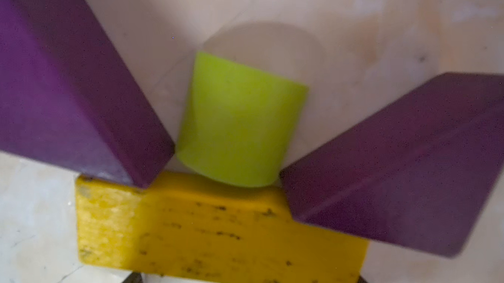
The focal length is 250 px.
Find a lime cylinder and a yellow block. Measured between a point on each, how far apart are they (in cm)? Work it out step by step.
Lime cylinder: pixel (249, 129), depth: about 6.6 cm
Yellow block: pixel (192, 227), depth: about 7.6 cm
Gap in the image plane: about 3.2 cm
Depth gap = 7.6 - 6.6 = 1.0 cm
Distance = sqrt(gap in the image plane^2 + depth gap^2) = sqrt(3.2^2 + 1.0^2) = 3.4 cm
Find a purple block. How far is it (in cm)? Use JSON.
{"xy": [56, 105], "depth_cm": 5.6}
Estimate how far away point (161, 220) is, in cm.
7.6
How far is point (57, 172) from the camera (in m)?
0.089
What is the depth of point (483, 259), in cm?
9.7
